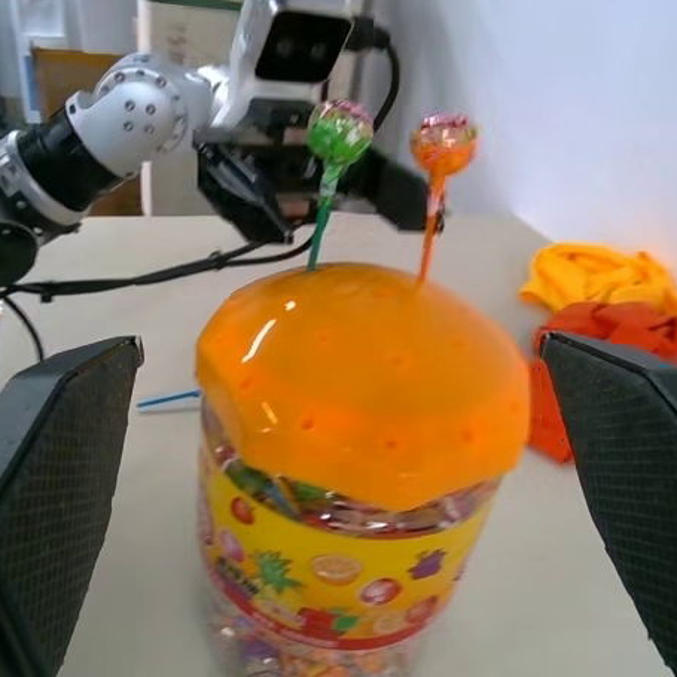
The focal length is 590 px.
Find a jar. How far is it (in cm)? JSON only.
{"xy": [363, 409], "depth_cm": 20.6}
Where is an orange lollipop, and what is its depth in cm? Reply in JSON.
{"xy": [447, 140], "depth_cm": 23.4}
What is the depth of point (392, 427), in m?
0.205
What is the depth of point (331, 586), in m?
0.233
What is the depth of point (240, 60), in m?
0.291
